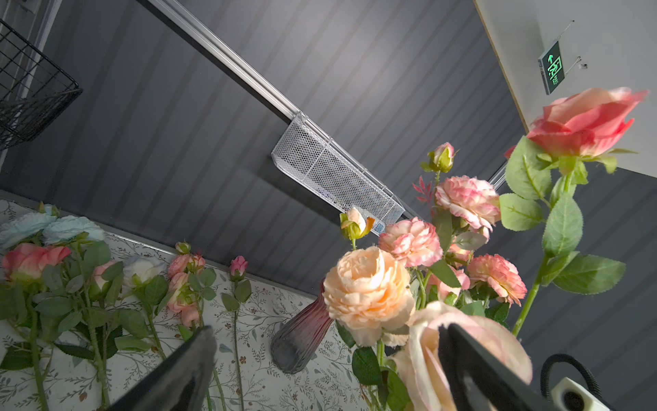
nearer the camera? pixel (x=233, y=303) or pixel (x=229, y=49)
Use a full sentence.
Between pixel (x=233, y=303) and pixel (x=229, y=49), the one closer to the camera is pixel (x=229, y=49).
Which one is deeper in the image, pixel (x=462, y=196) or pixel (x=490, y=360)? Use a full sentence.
Depth comparison of pixel (x=490, y=360) and pixel (x=462, y=196): the farther is pixel (x=462, y=196).
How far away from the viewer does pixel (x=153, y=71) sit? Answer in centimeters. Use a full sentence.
From where the picture was taken, pixel (x=153, y=71) is about 46 centimetres away.
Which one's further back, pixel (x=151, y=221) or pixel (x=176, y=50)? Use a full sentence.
Of pixel (x=151, y=221) and pixel (x=176, y=50), the one with the larger depth is pixel (x=151, y=221).
